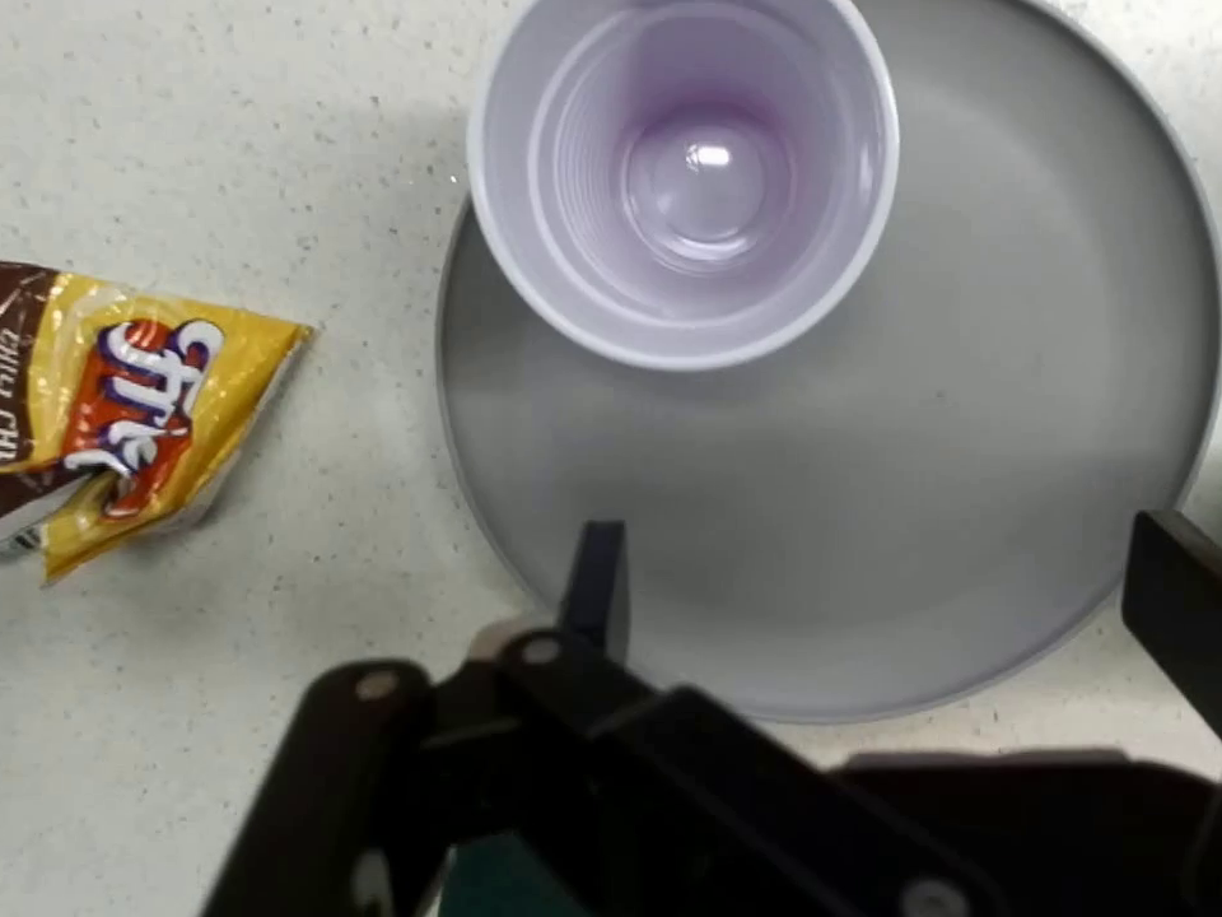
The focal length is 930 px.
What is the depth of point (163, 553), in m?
0.36
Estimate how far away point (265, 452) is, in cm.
34.4
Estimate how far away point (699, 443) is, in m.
0.33
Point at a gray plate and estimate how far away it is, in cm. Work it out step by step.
Location: (878, 488)
Edge pixels: (511, 565), (1199, 197)
Span in the image = sqrt((1199 - 511)^2 + (565 - 197)^2) = 780 px
True span: about 26.8 cm
Distance from the camera = focal length * true span / span in the image = 930 * 26.8 / 780 = 32.0 cm
